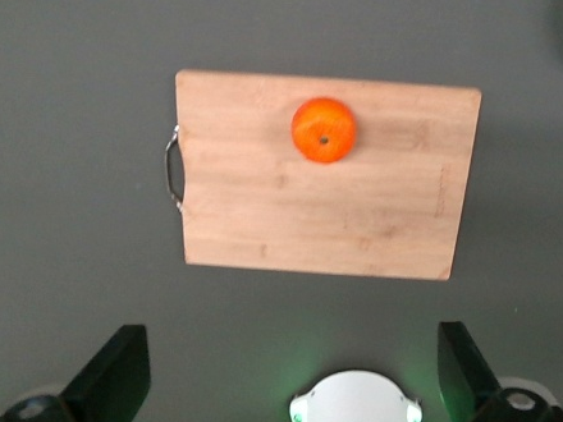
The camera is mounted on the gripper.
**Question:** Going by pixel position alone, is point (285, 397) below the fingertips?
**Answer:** Yes.

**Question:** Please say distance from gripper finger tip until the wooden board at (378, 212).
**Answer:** Around 427 mm to the wooden board.

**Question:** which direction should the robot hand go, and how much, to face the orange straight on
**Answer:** I'd say 8 mm right and 76 mm up.

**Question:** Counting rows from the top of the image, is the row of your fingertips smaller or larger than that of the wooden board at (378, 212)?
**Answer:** The row number is larger for the fingertips.

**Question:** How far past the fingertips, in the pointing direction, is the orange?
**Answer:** About 336 mm.

